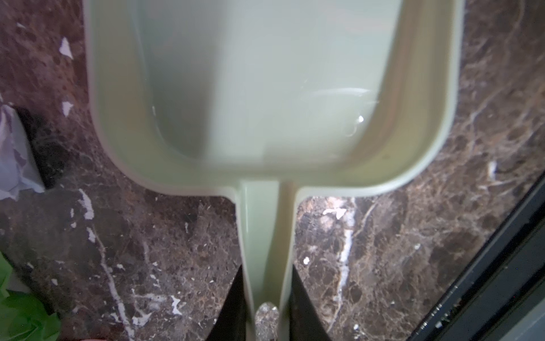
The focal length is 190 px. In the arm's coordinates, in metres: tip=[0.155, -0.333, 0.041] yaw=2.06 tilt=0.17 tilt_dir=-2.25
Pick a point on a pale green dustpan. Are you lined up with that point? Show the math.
Pale green dustpan: at (267, 104)
Where the gripper would land: (265, 275)
Offset right in the picture ≈ 0.000 m
Offset up in the picture ≈ 0.075 m
Picture right, in the arm's axes = (cos(yaw), sin(yaw)) = (cos(2.06), sin(2.06)) = (-0.470, 0.883)
Picture up, in the arm's axes = (-sin(yaw), cos(yaw)) = (-0.883, -0.470)
Move = offset right · picture right + offset up · picture up = 0.000 · (-0.470, 0.883) + 0.075 · (-0.883, -0.470) = (-0.066, -0.035) m
Target = tip + move = (0.155, -0.333) + (-0.066, -0.035) = (0.089, -0.368) m
Length of the move = √((-0.066)² + (-0.035)²) = 0.075 m
Lined up (within 0.02 m)? 0.075 ≥ 0.02, so no
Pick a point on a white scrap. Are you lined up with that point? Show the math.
White scrap: at (65, 51)
Where the gripper would land: (265, 275)
Offset right in the picture ≈ -0.102 m
Offset up in the picture ≈ 0.097 m
Picture right, in the arm's axes = (cos(yaw), sin(yaw)) = (cos(2.06), sin(2.06)) = (-0.470, 0.883)
Picture up, in the arm's axes = (-sin(yaw), cos(yaw)) = (-0.883, -0.470)
Move = offset right · picture right + offset up · picture up = -0.102 · (-0.470, 0.883) + 0.097 · (-0.883, -0.470) = (-0.038, -0.136) m
Target = tip + move = (0.155, -0.333) + (-0.038, -0.136) = (0.117, -0.469) m
Length of the move = √((-0.038)² + (-0.136)²) = 0.141 m
Lined up (within 0.02 m)? 0.141 ≥ 0.02, so no
